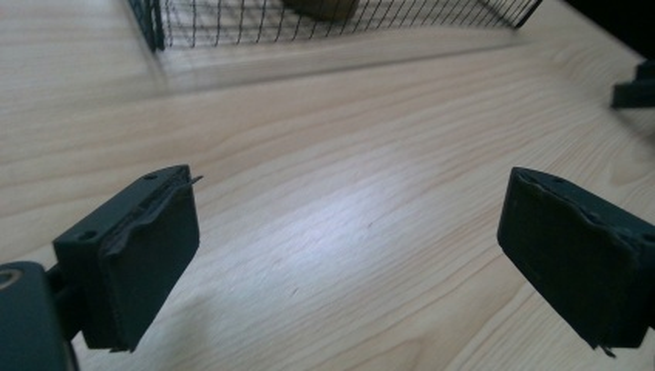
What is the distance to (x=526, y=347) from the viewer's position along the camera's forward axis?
0.152m

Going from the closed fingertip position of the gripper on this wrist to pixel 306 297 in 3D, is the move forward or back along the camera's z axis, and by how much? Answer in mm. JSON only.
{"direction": "forward", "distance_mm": 27}

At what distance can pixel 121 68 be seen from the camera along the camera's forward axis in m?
0.179

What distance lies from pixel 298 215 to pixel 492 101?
0.645 ft

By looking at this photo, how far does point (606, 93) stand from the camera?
0.338 m

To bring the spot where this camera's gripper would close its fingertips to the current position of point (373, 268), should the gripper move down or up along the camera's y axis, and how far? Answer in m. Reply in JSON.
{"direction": "down", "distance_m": 0.036}

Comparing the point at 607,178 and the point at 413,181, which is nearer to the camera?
the point at 413,181

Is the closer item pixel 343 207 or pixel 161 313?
pixel 161 313

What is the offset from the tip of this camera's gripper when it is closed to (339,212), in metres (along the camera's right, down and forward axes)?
(-0.004, 0.011, 0.054)

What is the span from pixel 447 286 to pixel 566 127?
0.206 meters

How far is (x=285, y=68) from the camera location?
0.215 m

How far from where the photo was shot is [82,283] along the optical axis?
60mm

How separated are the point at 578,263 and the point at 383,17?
26.8 centimetres

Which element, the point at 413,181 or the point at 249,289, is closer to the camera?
the point at 249,289

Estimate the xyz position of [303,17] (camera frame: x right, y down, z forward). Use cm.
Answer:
(-1.8, -12.8, 25.5)

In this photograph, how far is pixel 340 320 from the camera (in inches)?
5.38

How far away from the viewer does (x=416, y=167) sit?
0.198 meters

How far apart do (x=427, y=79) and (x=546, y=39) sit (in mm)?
223

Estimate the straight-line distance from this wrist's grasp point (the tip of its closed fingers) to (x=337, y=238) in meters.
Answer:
0.052

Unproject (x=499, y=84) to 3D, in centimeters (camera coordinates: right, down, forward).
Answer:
(14.7, -8.7, 28.4)

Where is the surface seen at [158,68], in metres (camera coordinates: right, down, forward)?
(-0.095, -0.065, 0.186)

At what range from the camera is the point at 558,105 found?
293 mm

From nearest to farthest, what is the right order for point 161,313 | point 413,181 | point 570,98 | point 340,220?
1. point 161,313
2. point 340,220
3. point 413,181
4. point 570,98

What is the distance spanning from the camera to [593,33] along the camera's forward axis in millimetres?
432

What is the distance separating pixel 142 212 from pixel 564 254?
93 millimetres

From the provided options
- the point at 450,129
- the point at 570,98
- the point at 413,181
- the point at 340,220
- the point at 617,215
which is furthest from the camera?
the point at 570,98

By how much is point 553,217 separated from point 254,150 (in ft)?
0.440
